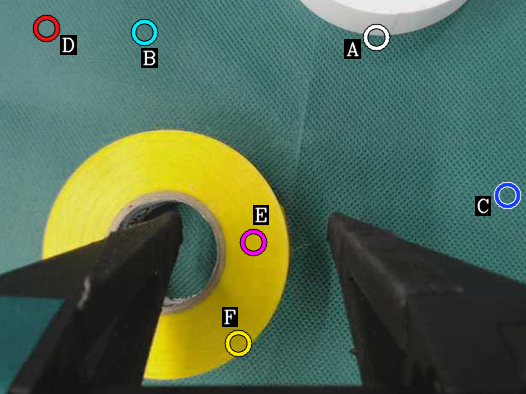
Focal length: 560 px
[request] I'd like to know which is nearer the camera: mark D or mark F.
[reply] mark F
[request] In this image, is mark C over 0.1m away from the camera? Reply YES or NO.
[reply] YES.
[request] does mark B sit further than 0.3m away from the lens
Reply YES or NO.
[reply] NO.
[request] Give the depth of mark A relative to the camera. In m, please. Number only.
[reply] 0.188
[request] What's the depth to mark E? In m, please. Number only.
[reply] 0.163
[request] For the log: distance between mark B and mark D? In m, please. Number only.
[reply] 0.034
